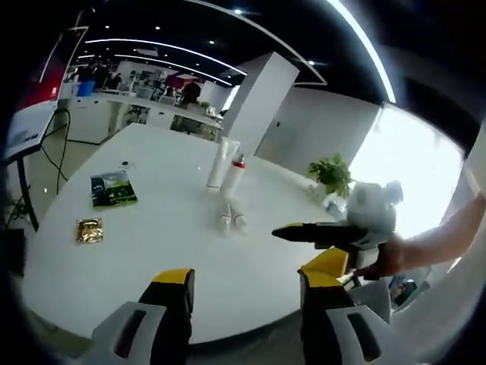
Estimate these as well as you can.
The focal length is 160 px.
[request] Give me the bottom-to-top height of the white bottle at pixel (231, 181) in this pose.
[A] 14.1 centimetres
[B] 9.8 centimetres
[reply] A
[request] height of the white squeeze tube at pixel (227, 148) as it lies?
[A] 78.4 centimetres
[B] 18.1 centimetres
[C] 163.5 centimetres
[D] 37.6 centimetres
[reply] B
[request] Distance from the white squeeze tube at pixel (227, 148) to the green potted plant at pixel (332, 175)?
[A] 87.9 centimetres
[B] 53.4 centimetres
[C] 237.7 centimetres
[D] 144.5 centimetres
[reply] A
